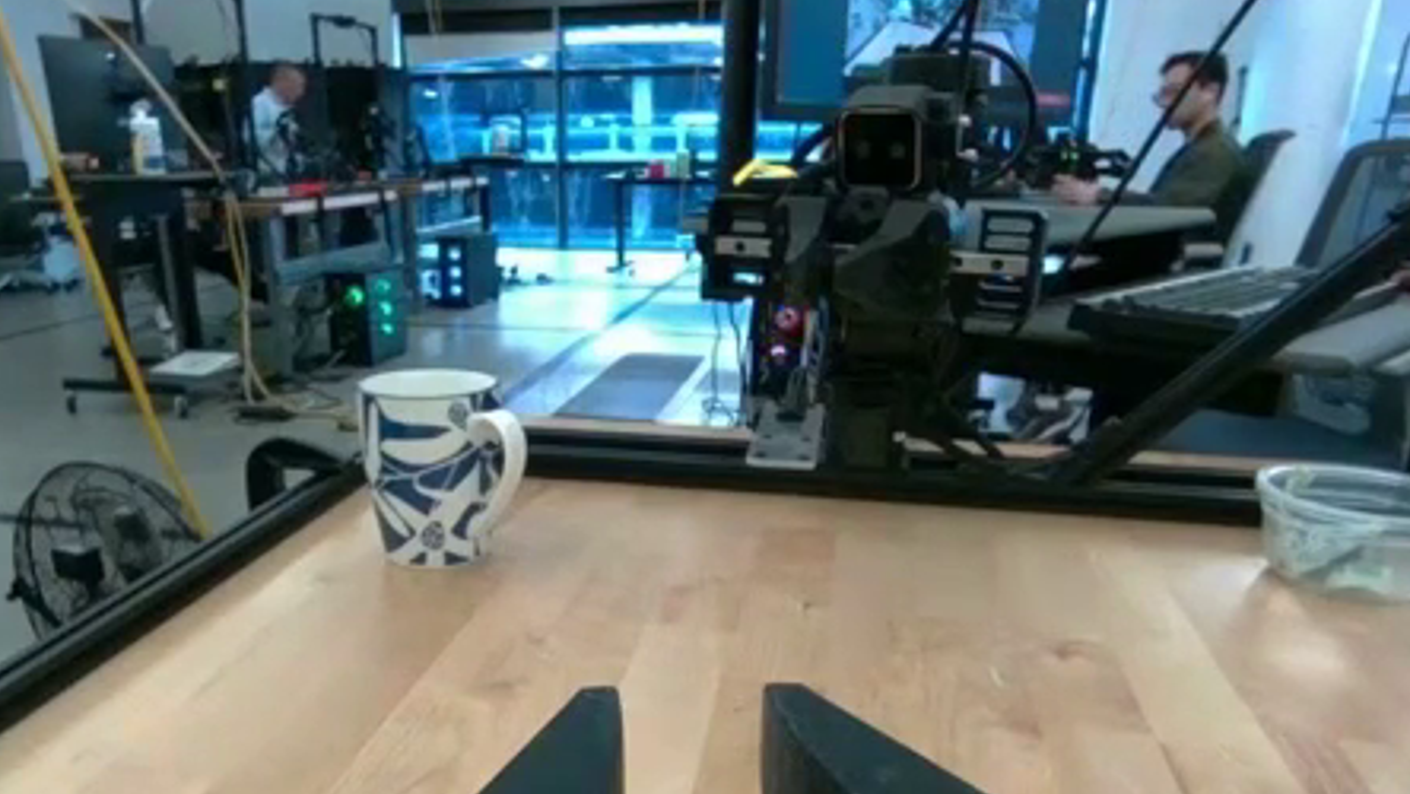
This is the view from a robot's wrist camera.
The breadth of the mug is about 0.094m.
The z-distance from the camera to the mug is 0.596m.
